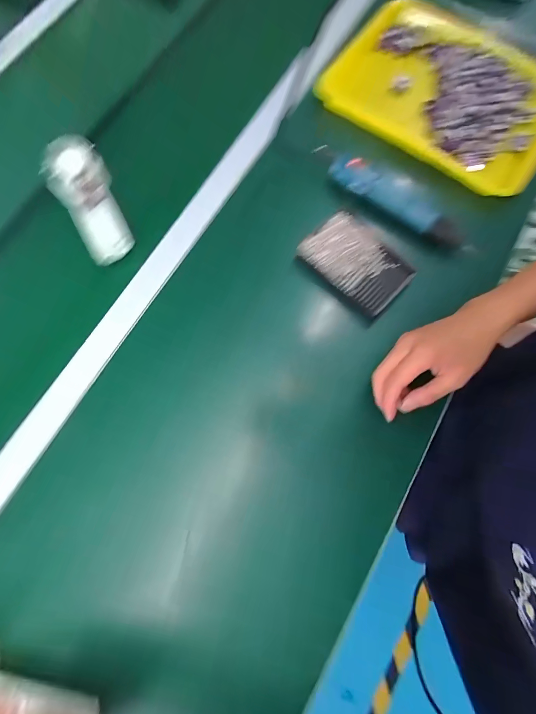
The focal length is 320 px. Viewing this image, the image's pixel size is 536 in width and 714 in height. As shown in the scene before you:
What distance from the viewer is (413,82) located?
0.523m

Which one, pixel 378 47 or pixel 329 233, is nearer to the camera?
pixel 329 233

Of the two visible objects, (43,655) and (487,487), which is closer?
(43,655)

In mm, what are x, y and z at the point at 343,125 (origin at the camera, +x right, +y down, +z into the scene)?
(114, -350, 483)

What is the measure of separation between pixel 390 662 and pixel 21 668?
1.108 m

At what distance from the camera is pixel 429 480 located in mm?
465

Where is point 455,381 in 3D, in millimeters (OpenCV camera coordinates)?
(199, 26, 341)

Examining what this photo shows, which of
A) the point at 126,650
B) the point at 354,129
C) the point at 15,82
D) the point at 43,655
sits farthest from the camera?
the point at 15,82

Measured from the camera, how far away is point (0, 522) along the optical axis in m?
0.381

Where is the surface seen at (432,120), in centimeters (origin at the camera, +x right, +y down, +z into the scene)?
(25.0, -36.1, 48.8)

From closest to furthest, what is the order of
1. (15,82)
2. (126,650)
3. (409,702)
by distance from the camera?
1. (126,650)
2. (15,82)
3. (409,702)

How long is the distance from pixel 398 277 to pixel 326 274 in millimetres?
98

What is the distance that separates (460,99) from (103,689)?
873 millimetres

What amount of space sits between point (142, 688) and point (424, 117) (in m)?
0.827

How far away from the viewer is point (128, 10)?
1.939 feet

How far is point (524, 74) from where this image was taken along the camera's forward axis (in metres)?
0.486

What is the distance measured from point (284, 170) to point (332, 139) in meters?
0.080

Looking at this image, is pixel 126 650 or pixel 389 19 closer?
pixel 126 650

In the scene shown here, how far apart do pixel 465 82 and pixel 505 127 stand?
9.1cm

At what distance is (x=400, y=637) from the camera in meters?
1.001

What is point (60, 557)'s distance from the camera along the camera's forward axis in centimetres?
39.7

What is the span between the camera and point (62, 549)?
404mm

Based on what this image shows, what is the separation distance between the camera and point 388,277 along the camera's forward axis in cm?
43.2
